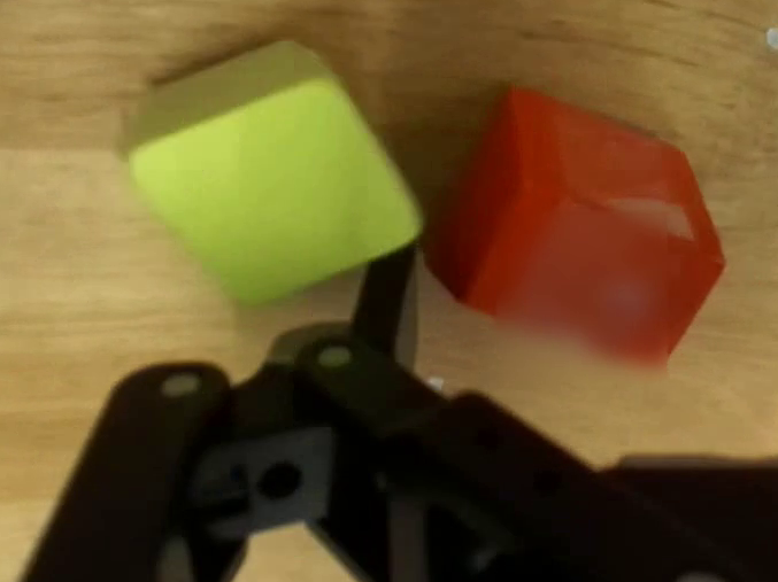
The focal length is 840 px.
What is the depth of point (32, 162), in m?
0.143
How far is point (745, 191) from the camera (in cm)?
17.6
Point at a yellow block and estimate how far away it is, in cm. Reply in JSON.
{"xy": [278, 181], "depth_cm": 12.1}
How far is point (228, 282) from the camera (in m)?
0.126
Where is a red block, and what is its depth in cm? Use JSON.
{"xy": [576, 226], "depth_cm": 13.3}
